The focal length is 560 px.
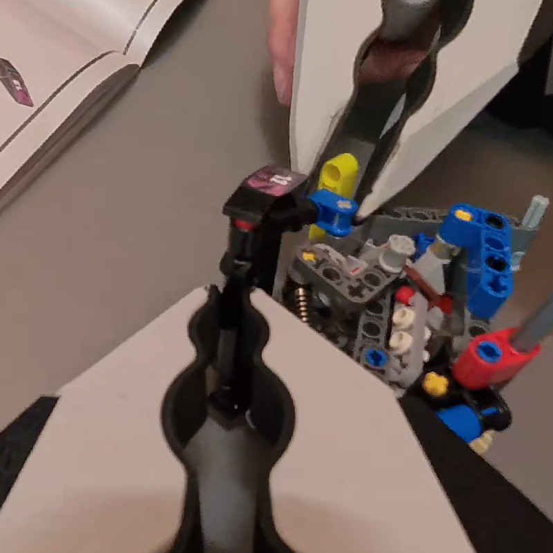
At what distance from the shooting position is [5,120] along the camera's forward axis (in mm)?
181

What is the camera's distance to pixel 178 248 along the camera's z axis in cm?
19.7

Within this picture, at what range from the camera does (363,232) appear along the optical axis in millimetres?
166

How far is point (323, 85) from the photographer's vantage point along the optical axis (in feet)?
0.53

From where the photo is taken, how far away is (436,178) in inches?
11.33

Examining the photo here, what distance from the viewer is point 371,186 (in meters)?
0.16

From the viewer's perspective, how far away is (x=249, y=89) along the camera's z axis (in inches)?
10.32

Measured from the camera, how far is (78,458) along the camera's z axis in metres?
0.08

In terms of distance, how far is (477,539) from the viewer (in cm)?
7.1
